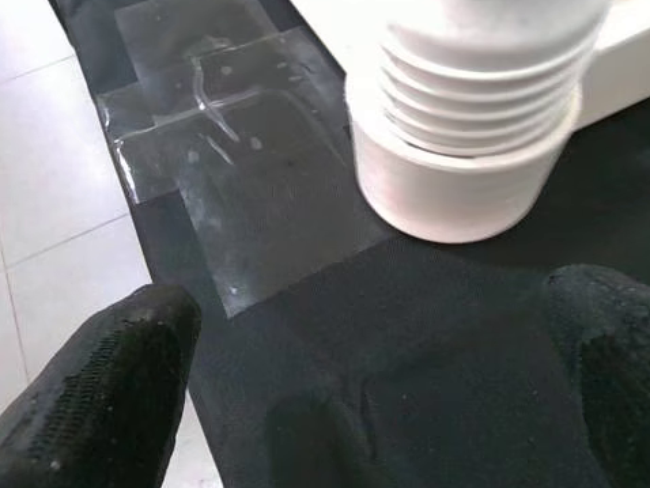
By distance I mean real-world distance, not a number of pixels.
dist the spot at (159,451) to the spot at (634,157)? around 0.170 m
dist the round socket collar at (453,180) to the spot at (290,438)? around 0.078 m
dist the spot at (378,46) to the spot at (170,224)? around 0.100 m
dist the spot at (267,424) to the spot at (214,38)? around 0.163 m
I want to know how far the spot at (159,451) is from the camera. around 0.082 m
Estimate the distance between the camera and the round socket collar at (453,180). around 0.137 m
